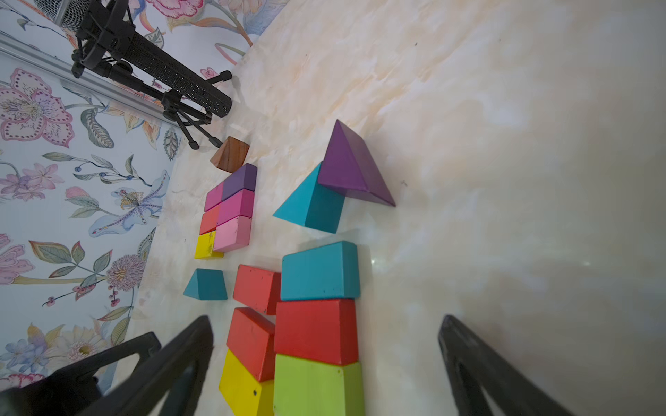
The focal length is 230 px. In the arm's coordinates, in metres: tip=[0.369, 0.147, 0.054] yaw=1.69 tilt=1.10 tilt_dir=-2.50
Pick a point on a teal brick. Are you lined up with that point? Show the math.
Teal brick: at (320, 272)
Spot straight below the gripper: (385, 327)
Offset right in the picture ~ -0.035 m
Offset up in the picture ~ 0.028 m
Picture right, in the arm's axes = (cos(yaw), sin(yaw)) = (cos(1.69), sin(1.69)) = (-0.119, 0.993)
Picture up, in the arm's axes = (-sin(yaw), cos(yaw)) = (-0.993, -0.119)
Move = offset right * picture right + offset up * picture up = -0.035 * (-0.119, 0.993) + 0.028 * (-0.993, -0.119) = (-0.024, -0.038) m
Goal = tip + move = (0.369, 0.147) + (-0.024, -0.038) = (0.345, 0.109) m
Distance to move = sqrt((-0.024)**2 + (-0.038)**2) = 0.045 m
Lined up (within 0.02 m)? 0.045 >= 0.02, so no
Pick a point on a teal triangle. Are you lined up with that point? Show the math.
Teal triangle: at (292, 211)
Spot straight below the gripper: (385, 327)
Offset right in the picture ~ -0.046 m
Offset up in the picture ~ 0.066 m
Picture right, in the arm's axes = (cos(yaw), sin(yaw)) = (cos(1.69), sin(1.69)) = (-0.119, 0.993)
Picture up, in the arm's axes = (-sin(yaw), cos(yaw)) = (-0.993, -0.119)
Move = offset right * picture right + offset up * picture up = -0.046 * (-0.119, 0.993) + 0.066 * (-0.993, -0.119) = (-0.060, -0.054) m
Goal = tip + move = (0.369, 0.147) + (-0.060, -0.054) = (0.309, 0.093) m
Distance to move = sqrt((-0.060)**2 + (-0.054)**2) = 0.081 m
Lined up (within 0.02 m)? 0.081 >= 0.02, so no
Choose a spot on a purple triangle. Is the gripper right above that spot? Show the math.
Purple triangle: at (350, 175)
Spot straight below the gripper: (385, 327)
Offset right in the picture ~ 0.004 m
Offset up in the picture ~ 0.073 m
Picture right, in the arm's axes = (cos(yaw), sin(yaw)) = (cos(1.69), sin(1.69)) = (-0.119, 0.993)
Picture up, in the arm's axes = (-sin(yaw), cos(yaw)) = (-0.993, -0.119)
Move = offset right * picture right + offset up * picture up = 0.004 * (-0.119, 0.993) + 0.073 * (-0.993, -0.119) = (-0.073, -0.005) m
Goal = tip + move = (0.369, 0.147) + (-0.073, -0.005) = (0.296, 0.142) m
Distance to move = sqrt((-0.073)**2 + (-0.005)**2) = 0.073 m
Lined up (within 0.02 m)? 0.073 >= 0.02, so no
